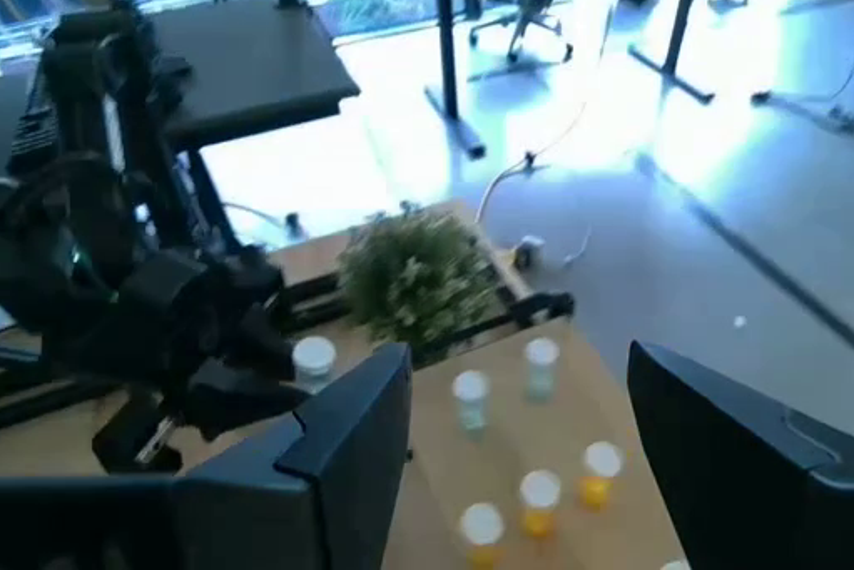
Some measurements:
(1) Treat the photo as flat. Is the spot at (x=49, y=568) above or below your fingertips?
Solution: Below
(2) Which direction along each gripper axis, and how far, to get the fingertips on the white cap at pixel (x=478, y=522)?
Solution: 1.0 cm to the left, 22.9 cm down and 18.2 cm forward
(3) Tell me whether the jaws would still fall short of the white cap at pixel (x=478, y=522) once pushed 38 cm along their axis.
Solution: No
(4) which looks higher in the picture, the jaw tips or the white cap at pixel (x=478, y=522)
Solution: The jaw tips
